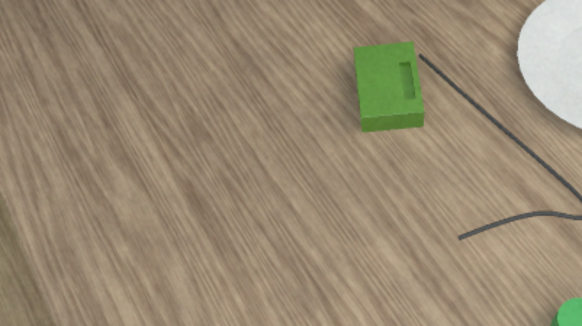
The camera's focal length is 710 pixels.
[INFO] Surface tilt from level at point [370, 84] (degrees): 0 deg
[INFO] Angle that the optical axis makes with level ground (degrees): 60 deg
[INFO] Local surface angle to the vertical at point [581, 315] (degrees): 90 deg
